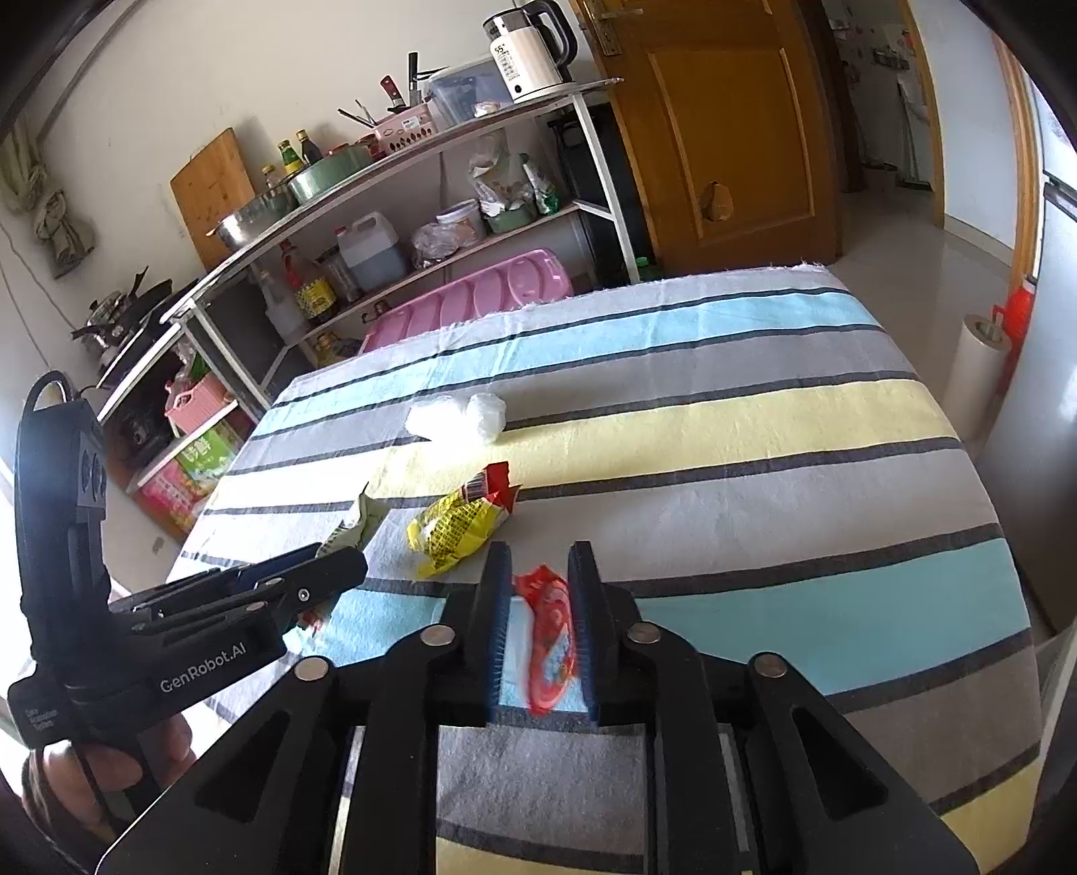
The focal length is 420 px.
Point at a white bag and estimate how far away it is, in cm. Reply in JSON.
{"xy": [458, 418], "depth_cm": 22.7}
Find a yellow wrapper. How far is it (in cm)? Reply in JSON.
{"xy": [458, 529], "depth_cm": 17.3}
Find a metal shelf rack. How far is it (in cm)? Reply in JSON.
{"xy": [418, 155], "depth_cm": 69.7}
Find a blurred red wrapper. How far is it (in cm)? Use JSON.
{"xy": [549, 633], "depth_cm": 13.5}
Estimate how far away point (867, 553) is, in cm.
11.6
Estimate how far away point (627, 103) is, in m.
0.730
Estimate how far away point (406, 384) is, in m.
0.327
